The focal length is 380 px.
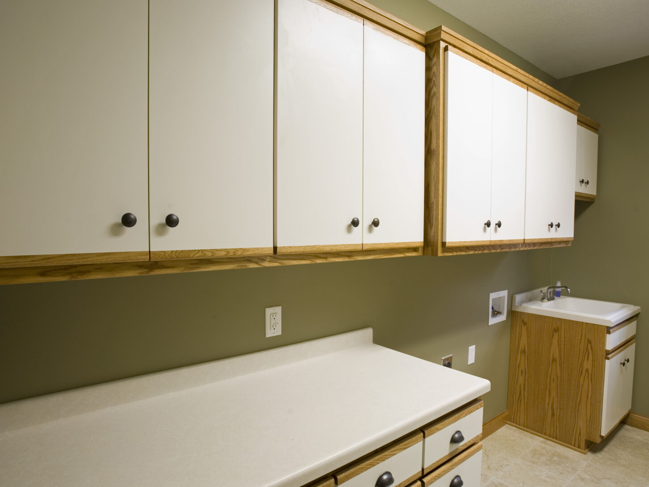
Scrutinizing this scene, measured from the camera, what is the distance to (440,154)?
5.33ft

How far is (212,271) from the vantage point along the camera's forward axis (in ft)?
4.50

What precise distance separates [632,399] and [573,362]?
0.86 metres

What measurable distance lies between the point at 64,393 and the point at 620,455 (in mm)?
3179

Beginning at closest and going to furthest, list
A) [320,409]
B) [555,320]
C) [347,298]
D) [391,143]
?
[320,409], [391,143], [347,298], [555,320]

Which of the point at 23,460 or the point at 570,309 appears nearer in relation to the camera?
the point at 23,460

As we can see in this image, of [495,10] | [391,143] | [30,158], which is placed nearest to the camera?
[30,158]

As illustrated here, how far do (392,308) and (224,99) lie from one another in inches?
54.3

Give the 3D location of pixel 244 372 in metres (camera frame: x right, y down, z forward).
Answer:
(-0.30, 0.49, 1.44)

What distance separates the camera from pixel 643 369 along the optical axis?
288cm

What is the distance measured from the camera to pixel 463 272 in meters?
2.47

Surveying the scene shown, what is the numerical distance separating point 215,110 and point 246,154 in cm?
14

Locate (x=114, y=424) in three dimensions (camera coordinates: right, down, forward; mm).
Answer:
(-594, 512, 1073)

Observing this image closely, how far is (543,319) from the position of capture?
2.74 m

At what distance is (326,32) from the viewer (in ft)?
4.09

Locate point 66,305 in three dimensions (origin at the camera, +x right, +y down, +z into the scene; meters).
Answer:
(-0.75, 0.18, 1.10)

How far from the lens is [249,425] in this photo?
108 centimetres

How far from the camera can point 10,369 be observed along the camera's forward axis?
3.39 ft

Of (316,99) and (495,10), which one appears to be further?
(495,10)

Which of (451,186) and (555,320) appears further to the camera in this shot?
(555,320)

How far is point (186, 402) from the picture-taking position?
121 cm

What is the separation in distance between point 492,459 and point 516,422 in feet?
1.85

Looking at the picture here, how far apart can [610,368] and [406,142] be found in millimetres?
2135
